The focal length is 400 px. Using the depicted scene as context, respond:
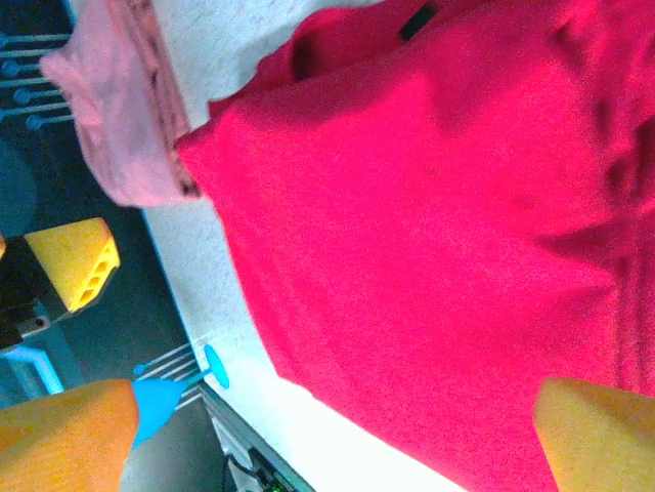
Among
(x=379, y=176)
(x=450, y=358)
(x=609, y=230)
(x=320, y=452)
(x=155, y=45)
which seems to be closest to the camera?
(x=609, y=230)

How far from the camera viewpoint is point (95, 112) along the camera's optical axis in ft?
1.568

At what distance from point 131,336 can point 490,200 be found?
72.2 cm

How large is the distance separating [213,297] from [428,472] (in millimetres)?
328

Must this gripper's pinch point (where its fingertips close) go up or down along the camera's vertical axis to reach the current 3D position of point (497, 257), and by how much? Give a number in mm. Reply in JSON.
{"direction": "up", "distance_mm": 32}

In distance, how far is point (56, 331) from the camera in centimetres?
62.6

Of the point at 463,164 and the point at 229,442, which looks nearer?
the point at 463,164

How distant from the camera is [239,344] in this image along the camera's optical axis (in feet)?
1.591

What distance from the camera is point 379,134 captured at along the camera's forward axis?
126 millimetres

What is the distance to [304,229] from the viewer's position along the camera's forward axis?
0.615 feet

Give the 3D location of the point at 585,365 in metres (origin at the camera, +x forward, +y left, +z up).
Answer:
(0.125, -0.081, -0.036)

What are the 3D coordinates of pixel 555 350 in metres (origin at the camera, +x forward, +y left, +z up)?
(0.130, -0.074, -0.033)

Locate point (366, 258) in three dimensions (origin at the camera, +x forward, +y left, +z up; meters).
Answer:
(0.169, -0.016, -0.004)

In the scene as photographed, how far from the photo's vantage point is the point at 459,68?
0.105 meters

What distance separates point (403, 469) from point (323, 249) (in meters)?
0.198

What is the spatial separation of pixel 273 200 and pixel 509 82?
0.122m

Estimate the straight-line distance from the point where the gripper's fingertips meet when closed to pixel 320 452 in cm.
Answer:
35.4

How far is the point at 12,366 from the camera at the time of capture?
59.5 cm

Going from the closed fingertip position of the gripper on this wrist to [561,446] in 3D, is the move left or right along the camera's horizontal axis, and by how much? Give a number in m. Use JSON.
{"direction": "right", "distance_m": 0.048}

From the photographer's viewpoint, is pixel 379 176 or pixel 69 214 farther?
pixel 69 214

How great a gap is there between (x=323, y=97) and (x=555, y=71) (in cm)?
7.8

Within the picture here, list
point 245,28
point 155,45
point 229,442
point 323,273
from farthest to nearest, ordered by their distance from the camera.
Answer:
point 229,442, point 155,45, point 245,28, point 323,273

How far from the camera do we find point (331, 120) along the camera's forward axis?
13.9cm

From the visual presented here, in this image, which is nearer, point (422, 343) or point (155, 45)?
point (422, 343)

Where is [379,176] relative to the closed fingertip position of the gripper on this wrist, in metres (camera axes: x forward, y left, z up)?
(0.043, -0.016, 0.059)

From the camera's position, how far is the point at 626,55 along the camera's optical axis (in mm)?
101

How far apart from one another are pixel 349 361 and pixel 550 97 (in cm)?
15.8
